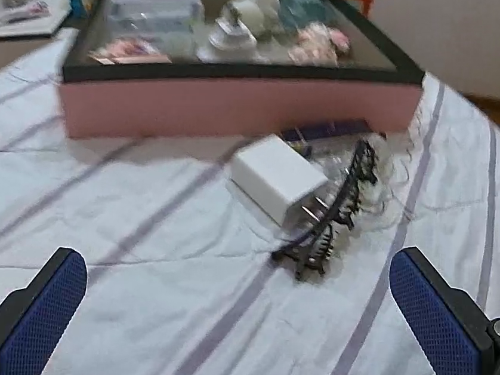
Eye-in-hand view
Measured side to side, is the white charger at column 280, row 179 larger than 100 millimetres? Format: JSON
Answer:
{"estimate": false}
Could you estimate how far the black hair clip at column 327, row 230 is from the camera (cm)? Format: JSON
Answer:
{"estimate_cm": 19.9}
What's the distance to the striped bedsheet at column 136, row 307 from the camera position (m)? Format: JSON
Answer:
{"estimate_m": 0.159}
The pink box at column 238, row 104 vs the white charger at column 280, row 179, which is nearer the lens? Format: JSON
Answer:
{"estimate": "white charger"}
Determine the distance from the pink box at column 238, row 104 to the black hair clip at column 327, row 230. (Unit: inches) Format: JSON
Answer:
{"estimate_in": 4.3}
